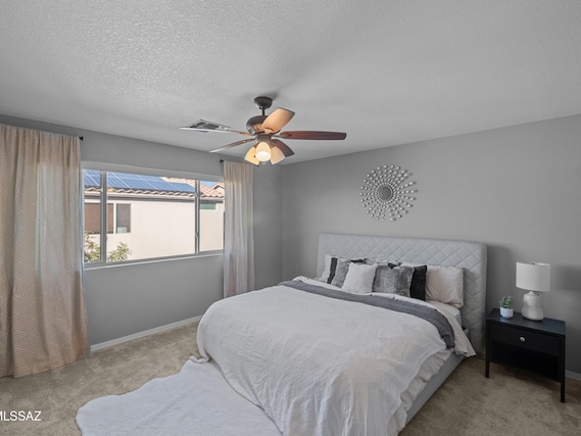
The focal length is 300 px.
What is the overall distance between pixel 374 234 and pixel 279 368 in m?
2.60

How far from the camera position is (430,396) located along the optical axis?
2474mm

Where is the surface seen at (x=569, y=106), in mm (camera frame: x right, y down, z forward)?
(2383, -953, 2648)

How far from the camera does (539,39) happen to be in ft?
5.42

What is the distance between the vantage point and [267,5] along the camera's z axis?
4.42ft

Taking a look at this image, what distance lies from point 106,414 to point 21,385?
106cm

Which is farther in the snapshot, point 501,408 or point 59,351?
point 59,351

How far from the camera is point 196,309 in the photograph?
4.17m

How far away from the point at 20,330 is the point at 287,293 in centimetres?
256

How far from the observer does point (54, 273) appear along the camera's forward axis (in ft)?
9.43

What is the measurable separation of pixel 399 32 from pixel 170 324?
3.97 metres

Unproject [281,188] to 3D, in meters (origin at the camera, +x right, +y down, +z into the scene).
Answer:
(-0.17, -0.53, 5.35)

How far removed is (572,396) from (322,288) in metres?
2.27

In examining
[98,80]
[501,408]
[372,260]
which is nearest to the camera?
[98,80]

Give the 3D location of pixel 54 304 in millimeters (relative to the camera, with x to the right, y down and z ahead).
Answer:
(-2354, 866, 2866)

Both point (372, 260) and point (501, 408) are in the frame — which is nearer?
point (501, 408)

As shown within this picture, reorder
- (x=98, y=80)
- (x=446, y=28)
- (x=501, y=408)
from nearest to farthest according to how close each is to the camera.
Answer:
(x=446, y=28) → (x=98, y=80) → (x=501, y=408)

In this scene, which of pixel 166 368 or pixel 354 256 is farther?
pixel 354 256

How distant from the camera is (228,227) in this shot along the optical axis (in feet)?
14.4

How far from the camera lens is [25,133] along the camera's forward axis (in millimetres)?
2721

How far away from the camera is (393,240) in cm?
391

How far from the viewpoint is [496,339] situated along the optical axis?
2778mm

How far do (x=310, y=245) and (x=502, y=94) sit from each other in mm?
3243
